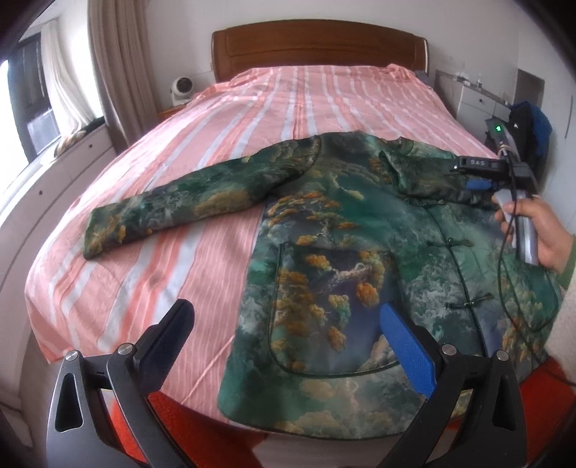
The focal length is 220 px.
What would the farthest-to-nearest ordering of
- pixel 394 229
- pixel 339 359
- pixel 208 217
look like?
pixel 208 217
pixel 394 229
pixel 339 359

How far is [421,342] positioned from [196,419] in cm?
21.2

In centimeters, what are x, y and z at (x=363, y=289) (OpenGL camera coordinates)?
(7.9, -5.2, -22.2)

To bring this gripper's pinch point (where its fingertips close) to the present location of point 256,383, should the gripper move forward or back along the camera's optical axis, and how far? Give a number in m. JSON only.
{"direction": "forward", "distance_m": 0.027}

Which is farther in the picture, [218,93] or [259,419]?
[218,93]

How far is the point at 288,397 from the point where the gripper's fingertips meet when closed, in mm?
100

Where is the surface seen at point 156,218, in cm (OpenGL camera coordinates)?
(-21.2, 3.5, -31.1)

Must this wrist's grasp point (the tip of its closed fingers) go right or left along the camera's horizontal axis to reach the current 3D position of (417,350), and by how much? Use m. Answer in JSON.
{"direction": "right", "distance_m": 0.050}

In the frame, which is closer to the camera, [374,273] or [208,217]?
[374,273]

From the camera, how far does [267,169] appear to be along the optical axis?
364 millimetres

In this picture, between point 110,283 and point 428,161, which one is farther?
point 428,161

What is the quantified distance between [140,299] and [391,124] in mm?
915

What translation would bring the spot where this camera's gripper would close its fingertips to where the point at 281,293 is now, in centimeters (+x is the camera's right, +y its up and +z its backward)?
(-0.7, -1.8, -8.6)

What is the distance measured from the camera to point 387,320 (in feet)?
0.334

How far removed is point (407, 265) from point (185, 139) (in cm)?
70.2

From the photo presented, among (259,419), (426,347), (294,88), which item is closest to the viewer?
(426,347)

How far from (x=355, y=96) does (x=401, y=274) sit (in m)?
1.204

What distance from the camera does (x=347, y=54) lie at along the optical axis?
1.294 meters

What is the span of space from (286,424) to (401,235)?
0.260 metres

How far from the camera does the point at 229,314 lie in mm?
235

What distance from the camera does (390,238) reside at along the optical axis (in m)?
0.272

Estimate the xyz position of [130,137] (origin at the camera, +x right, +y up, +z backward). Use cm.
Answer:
(-150.6, 97.5, -154.8)

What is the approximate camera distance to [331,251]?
0.255 m

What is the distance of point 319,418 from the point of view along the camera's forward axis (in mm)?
140

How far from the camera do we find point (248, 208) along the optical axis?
0.354 meters

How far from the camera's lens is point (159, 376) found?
2.57 inches

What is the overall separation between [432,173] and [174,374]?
1.720 feet
